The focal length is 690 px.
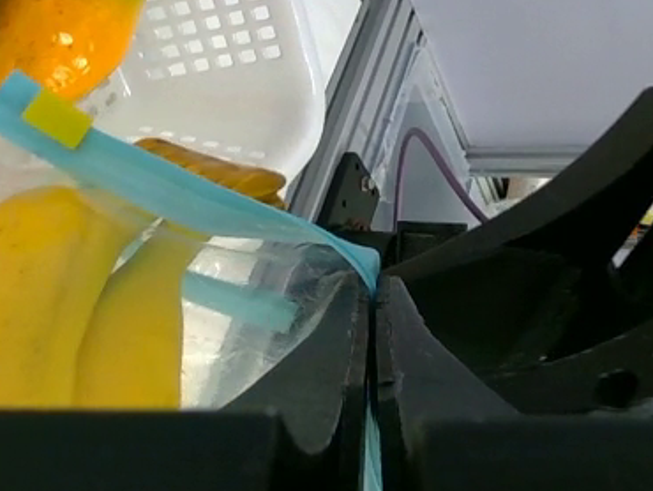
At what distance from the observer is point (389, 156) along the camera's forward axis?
2.254ft

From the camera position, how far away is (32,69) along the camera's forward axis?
268 mm

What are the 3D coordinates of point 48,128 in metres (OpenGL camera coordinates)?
(-0.065, 0.028, -0.166)

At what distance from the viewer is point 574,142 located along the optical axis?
33.15 inches

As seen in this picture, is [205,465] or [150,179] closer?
[205,465]

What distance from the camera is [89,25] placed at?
278 millimetres

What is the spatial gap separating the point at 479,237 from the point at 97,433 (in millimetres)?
162

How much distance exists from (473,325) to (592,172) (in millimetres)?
55

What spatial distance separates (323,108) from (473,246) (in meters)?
0.204

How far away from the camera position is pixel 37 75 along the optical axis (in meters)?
0.270

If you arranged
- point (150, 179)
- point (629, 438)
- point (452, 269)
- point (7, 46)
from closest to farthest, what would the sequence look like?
point (629, 438) → point (150, 179) → point (452, 269) → point (7, 46)

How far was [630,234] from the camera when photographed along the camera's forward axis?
7.11 inches

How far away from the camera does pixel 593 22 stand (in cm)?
66.4

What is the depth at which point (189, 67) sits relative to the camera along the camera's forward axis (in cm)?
37.3

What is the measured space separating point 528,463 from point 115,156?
0.146m

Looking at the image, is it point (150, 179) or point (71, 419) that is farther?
point (150, 179)

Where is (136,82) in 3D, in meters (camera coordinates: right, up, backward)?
(-0.104, 0.090, -0.381)

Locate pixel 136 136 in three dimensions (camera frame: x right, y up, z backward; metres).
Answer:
(-0.102, 0.059, -0.377)

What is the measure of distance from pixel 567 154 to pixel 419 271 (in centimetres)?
73.5

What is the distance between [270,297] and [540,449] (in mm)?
132

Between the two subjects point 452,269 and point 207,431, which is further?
point 452,269

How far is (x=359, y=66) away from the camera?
636mm

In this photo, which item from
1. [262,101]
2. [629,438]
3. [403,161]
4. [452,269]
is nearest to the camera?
[629,438]
